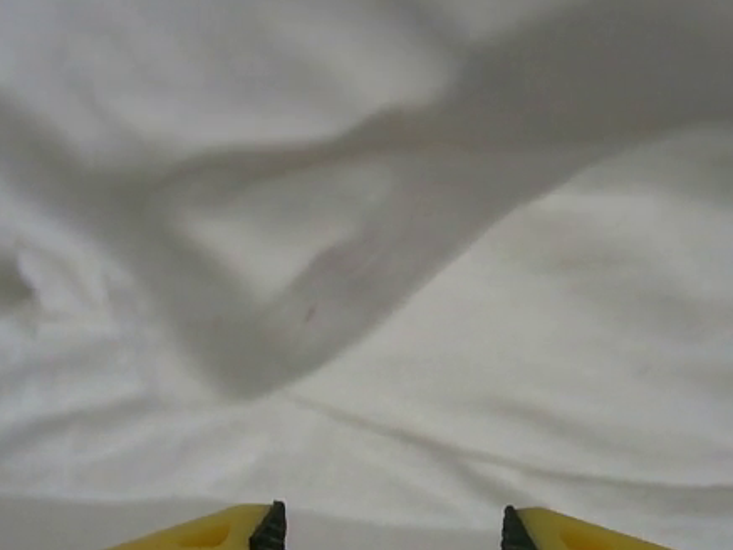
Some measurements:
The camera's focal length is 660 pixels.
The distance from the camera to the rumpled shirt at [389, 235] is 0.159 m.
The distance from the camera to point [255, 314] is 0.184 m.
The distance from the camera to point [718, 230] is 0.135 m.
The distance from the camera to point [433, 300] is 0.165 m.
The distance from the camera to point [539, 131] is 0.136 m.
